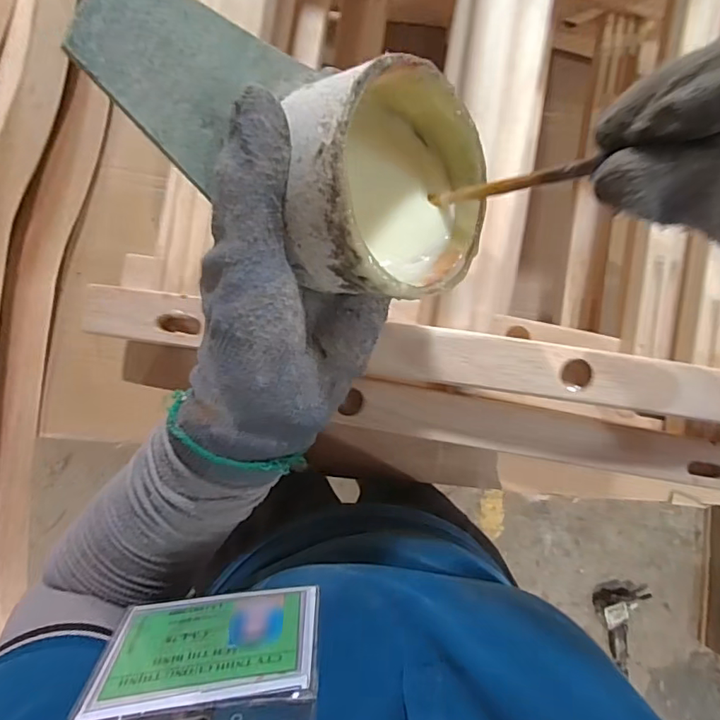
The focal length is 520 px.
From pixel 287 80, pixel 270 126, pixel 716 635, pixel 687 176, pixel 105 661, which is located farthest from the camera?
pixel 716 635

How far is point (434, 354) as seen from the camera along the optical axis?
0.293 m

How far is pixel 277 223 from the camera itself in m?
0.185

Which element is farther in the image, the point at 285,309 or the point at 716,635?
the point at 716,635

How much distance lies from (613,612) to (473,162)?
1448 millimetres

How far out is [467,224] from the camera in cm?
22.0

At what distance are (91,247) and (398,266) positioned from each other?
579 millimetres

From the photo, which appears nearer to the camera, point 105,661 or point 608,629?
point 105,661

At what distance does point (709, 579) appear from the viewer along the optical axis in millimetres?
1327

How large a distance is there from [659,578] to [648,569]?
0.122 feet

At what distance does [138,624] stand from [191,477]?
0.088m

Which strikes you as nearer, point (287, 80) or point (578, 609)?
point (287, 80)

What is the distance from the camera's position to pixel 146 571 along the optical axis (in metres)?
0.277

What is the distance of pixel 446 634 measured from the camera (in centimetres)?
24.8

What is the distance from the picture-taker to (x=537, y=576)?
4.463 feet

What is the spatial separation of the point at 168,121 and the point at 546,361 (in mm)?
215

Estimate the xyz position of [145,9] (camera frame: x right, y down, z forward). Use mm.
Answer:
(-65, -107, 167)

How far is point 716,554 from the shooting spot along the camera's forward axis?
1.282 metres

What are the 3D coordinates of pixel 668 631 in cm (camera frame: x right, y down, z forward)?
(82.6, 72.7, 134.7)

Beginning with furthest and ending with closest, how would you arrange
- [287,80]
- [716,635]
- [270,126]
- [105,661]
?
[716,635] → [105,661] → [287,80] → [270,126]

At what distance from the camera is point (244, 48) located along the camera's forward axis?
19.2 centimetres

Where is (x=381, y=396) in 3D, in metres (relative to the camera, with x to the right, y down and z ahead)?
(0.014, 0.023, 0.320)

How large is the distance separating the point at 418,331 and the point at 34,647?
245 millimetres
